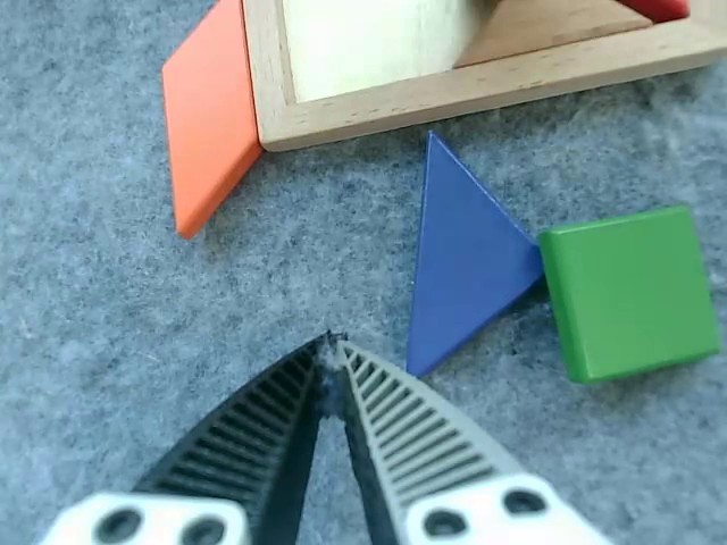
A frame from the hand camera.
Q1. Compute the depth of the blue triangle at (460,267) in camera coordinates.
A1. about 0.126 meters

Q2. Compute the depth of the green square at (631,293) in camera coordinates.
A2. about 0.112 meters

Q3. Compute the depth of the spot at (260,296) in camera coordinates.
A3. about 0.145 meters

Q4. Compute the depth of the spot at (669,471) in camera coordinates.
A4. about 0.121 meters

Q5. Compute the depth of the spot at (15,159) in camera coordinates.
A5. about 0.165 meters

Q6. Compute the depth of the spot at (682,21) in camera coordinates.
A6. about 0.127 meters

